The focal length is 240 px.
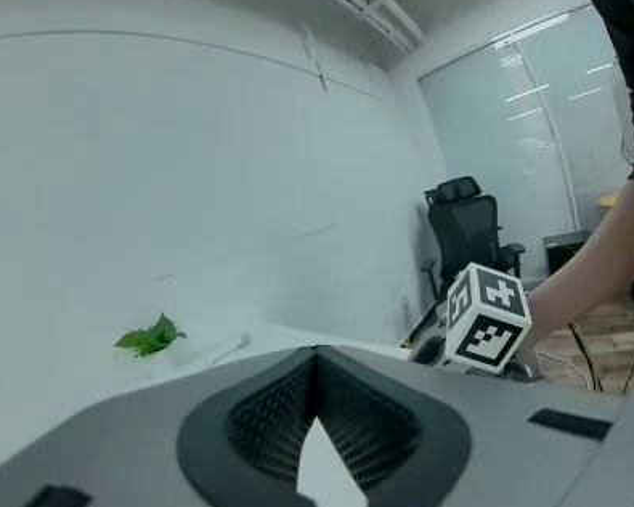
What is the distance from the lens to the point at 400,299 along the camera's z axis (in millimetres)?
1826

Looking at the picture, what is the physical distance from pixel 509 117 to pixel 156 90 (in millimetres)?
2814

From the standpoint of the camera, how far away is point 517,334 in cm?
19.1

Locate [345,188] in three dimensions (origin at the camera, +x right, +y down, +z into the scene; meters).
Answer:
(0.188, -0.417, 1.519)

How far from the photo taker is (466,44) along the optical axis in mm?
1743

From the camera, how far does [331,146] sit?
1477 millimetres

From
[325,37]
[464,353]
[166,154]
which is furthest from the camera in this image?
[325,37]

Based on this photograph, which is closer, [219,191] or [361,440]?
[361,440]

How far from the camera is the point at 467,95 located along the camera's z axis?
1.974m

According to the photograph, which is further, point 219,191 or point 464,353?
point 219,191

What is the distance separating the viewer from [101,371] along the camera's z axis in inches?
23.36

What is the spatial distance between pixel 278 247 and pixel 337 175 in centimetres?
66.7

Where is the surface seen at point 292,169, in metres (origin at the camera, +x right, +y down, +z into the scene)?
(-0.127, -0.447, 1.235)

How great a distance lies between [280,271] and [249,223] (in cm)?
25.9

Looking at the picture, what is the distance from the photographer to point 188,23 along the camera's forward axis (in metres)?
0.861

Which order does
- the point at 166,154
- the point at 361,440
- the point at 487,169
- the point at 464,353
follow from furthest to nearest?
the point at 487,169, the point at 166,154, the point at 464,353, the point at 361,440

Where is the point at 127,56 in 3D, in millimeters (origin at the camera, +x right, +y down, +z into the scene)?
(-806, -821, 674)

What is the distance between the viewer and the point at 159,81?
0.777 m

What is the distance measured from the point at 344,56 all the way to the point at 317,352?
2.508 m

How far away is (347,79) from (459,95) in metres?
1.276

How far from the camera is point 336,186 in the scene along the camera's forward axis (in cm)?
145.1

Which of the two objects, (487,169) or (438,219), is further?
(487,169)

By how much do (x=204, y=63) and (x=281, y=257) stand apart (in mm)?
1047
